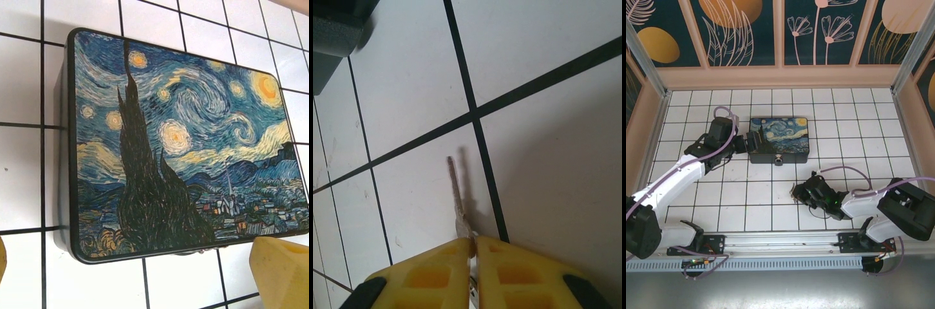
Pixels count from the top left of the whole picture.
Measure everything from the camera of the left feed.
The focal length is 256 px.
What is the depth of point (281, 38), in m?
0.484
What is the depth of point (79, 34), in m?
0.200
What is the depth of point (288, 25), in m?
0.506
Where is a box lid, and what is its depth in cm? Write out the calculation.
Location: (177, 141)
Endpoints: (170, 48), (193, 249)
Span in the image = √((193 − 170)² + (249 − 48)²) = 202 px
Actual span ≈ 17.4 cm
Depth = focal length × actual span ÷ span in the image = 256 × 17.4 ÷ 202 = 22.1 cm
